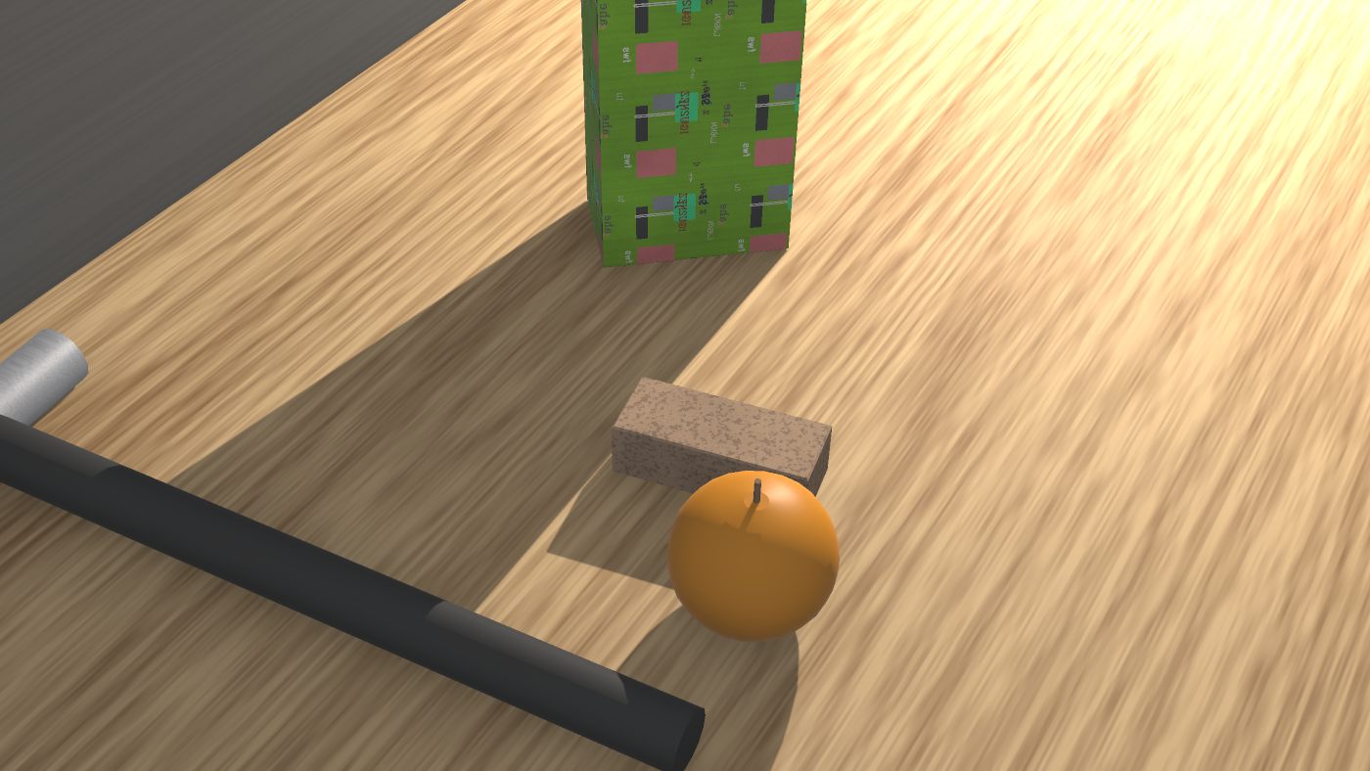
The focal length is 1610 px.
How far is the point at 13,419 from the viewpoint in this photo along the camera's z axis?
653 millimetres

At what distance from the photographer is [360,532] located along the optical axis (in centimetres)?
63.6

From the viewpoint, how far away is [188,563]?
61.1 cm

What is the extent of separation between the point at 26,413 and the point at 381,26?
1.053 ft

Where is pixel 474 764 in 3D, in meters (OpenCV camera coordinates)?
(-0.073, 0.131, 0.558)

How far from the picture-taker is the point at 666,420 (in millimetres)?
648

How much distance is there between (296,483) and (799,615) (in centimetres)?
21.8

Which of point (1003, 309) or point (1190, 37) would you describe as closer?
point (1003, 309)

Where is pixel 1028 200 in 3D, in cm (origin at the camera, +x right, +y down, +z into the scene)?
(17.2, -9.3, 80.6)

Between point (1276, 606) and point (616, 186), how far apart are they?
0.33 metres

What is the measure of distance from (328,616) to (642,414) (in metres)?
0.15

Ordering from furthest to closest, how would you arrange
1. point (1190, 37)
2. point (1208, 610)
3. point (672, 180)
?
point (1190, 37) → point (672, 180) → point (1208, 610)

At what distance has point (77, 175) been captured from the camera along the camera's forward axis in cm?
73.2

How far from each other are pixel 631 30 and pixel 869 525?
22.9 cm

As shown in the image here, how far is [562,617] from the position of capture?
0.61m

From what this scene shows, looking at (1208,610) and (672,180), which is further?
(672,180)

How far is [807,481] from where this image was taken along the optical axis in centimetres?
62.5

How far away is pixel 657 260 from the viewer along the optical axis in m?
0.76

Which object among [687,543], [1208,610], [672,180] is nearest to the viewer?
[687,543]

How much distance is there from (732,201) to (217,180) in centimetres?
26.4

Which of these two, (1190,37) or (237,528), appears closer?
(237,528)

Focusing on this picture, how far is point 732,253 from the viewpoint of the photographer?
769mm

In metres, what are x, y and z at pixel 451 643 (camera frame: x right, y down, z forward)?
(-0.082, 0.091, 0.567)
